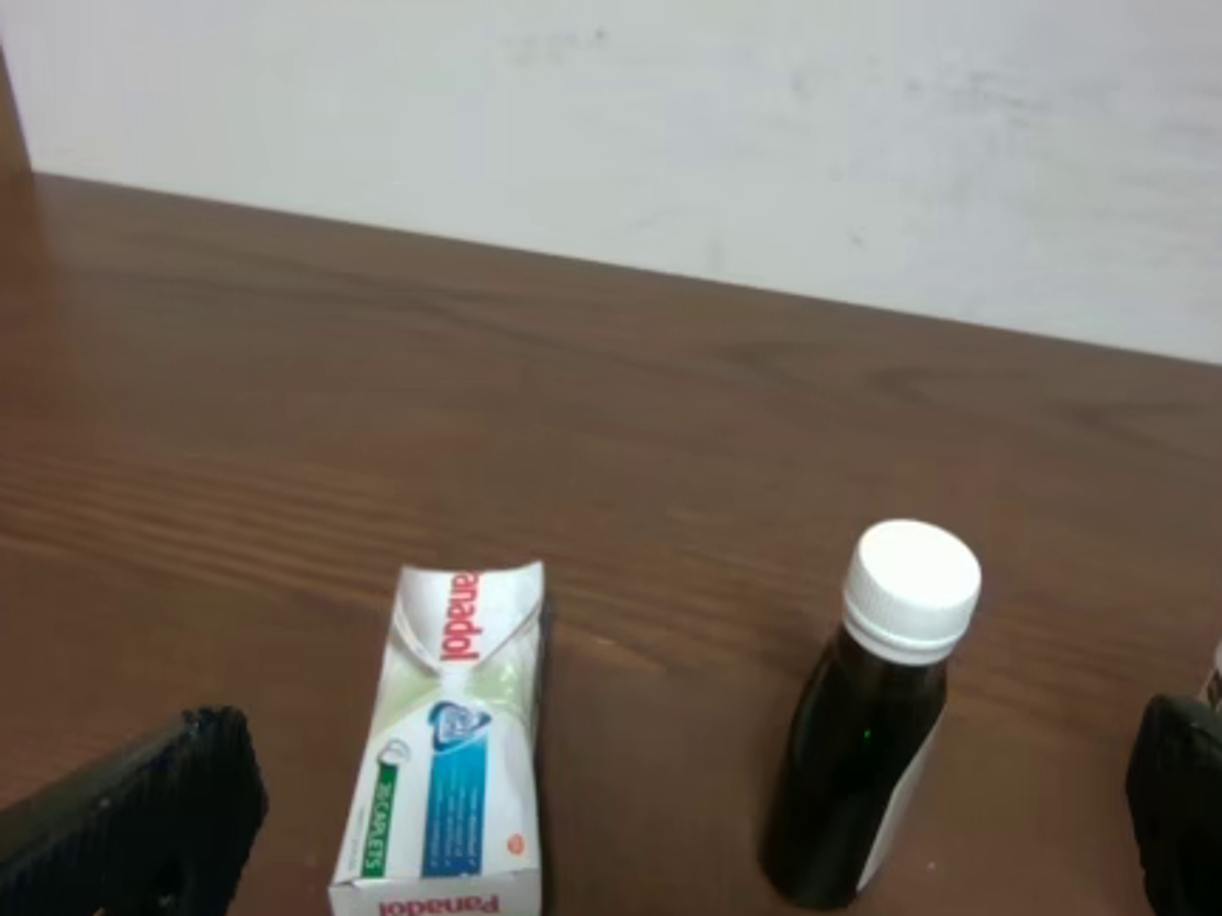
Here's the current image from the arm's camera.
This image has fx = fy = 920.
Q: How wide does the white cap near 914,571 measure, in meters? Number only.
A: 0.029
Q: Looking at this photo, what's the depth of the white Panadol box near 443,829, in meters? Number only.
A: 0.233
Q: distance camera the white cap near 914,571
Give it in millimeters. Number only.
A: 213
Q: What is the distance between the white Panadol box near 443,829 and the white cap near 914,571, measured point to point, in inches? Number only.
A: 5.3
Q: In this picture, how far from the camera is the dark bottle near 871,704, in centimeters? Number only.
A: 22.0
